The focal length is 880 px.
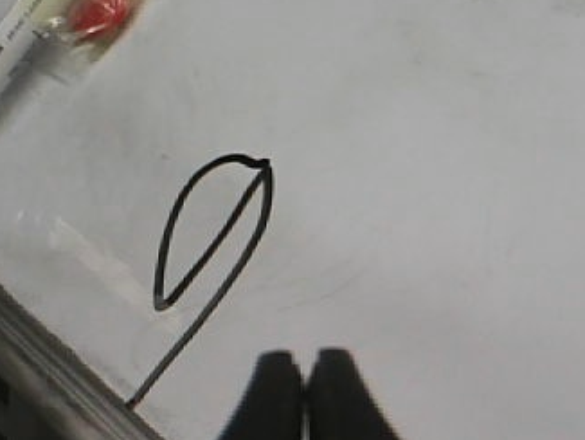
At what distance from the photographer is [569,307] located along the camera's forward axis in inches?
9.52

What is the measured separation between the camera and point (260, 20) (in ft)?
1.02

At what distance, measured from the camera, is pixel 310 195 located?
281 millimetres

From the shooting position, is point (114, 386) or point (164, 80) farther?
point (164, 80)

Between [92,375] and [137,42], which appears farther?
[137,42]

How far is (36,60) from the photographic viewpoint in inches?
13.44

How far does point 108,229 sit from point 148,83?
0.06 m

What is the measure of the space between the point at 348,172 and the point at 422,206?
2.7cm

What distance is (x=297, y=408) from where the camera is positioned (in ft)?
0.31

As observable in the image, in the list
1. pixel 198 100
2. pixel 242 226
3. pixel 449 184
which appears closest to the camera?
pixel 449 184

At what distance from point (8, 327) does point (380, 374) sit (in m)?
0.13

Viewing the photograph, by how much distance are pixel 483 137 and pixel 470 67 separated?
2.5 centimetres

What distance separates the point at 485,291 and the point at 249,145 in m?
0.09

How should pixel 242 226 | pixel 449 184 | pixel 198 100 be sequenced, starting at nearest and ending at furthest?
pixel 449 184
pixel 242 226
pixel 198 100

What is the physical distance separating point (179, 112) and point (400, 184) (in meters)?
0.09

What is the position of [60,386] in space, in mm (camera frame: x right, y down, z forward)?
(-73, 52, 285)

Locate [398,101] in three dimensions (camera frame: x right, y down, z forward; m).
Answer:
(0.034, -0.038, 0.280)

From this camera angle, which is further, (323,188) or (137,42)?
(137,42)

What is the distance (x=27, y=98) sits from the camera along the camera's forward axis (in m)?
0.34

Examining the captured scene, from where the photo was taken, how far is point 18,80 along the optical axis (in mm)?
341

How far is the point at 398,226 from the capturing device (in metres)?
0.27

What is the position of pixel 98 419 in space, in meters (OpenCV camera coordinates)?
(-0.060, 0.061, 0.277)

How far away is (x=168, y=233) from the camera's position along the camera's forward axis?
295mm
